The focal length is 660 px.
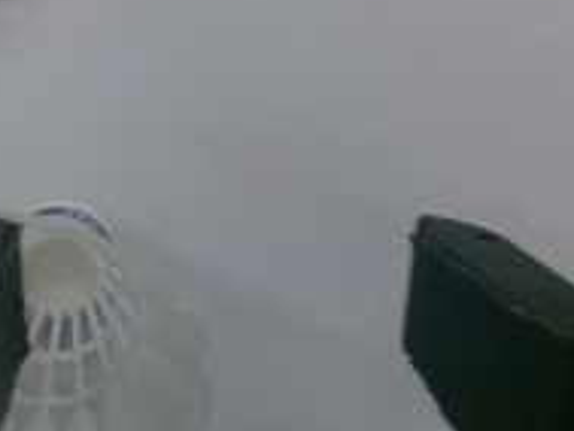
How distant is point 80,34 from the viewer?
0.734 ft

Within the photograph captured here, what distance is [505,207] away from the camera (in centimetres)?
19.5

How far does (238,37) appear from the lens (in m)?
0.231

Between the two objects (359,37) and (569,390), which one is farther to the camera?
(359,37)

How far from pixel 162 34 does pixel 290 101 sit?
0.177 ft

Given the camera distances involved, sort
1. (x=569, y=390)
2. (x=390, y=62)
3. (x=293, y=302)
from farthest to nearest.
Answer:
(x=390, y=62), (x=293, y=302), (x=569, y=390)

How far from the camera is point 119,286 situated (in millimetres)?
161

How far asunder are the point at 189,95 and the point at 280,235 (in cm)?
6.1

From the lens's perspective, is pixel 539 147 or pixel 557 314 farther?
pixel 539 147

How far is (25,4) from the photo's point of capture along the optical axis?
0.759ft

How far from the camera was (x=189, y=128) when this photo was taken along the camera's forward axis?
0.659 feet

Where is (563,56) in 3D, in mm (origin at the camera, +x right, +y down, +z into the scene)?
(90, -53, 241)

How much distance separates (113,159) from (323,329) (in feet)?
0.257

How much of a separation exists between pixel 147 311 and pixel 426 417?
0.068 m

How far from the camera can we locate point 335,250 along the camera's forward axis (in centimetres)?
17.9

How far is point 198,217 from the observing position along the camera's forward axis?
180 millimetres

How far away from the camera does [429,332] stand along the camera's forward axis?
9.9 cm

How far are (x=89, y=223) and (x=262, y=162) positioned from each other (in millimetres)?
54

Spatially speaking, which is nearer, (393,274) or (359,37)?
(393,274)

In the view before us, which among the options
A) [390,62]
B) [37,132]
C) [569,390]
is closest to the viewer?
[569,390]

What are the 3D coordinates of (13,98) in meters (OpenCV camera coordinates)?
(-0.088, -0.038, 0.201)

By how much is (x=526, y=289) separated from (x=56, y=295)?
0.360ft

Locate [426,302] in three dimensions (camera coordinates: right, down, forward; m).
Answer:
(0.019, 0.012, 0.099)
